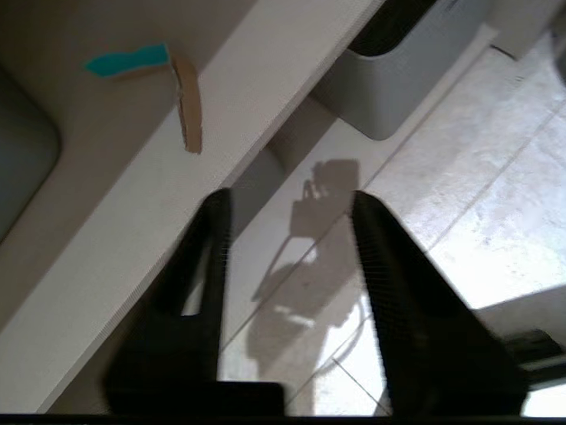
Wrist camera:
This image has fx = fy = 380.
* **the floor at <502, 195> z distance from camera:** 63.3 centimeters
* **point-to-point distance pixel <428, 186>–the floor at <502, 195>:** 11.1 centimeters
* **closer to viewer pixel <496, 183> vs pixel <103, 236>:** pixel <103, 236>
